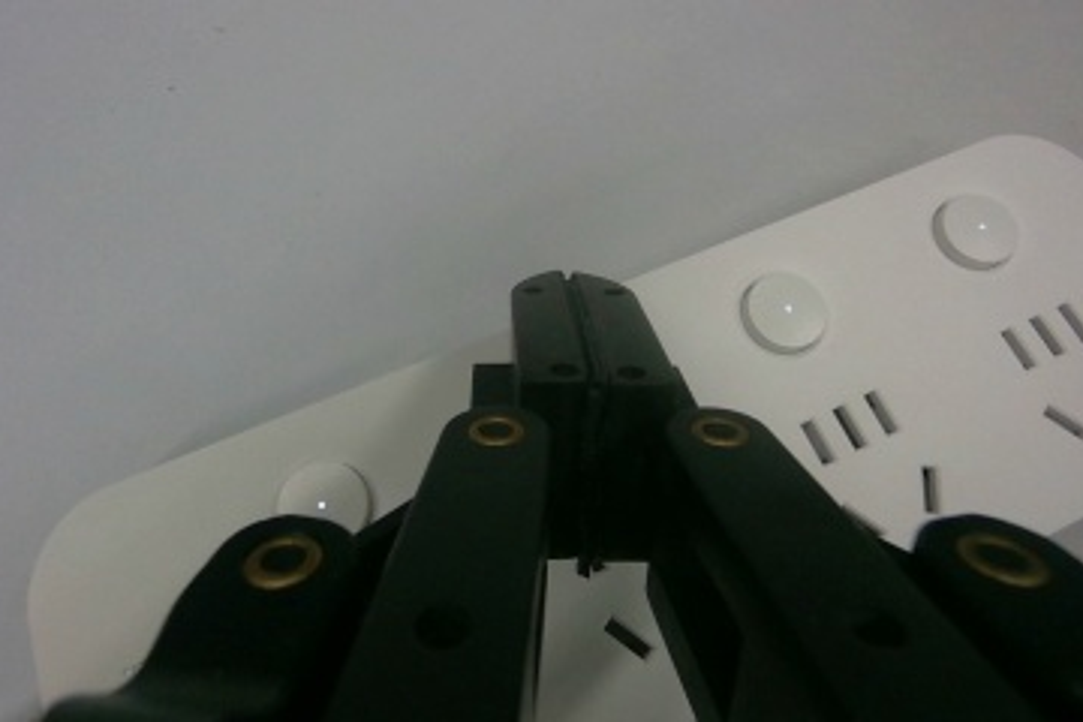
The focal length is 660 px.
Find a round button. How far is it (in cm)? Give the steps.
Pixel: (783, 308)
Opposite edges: (744, 314), (825, 314)
Span in pixels = 825 − 744 = 81 px
Real span ≈ 1.5 cm
Distance = focal length × real span / span in pixels = 660 × 1.5 / 81 = 12.2 cm
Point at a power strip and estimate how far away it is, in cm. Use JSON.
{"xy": [922, 323], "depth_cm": 11.6}
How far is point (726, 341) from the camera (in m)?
0.11
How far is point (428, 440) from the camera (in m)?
0.11
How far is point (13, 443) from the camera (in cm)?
13.5
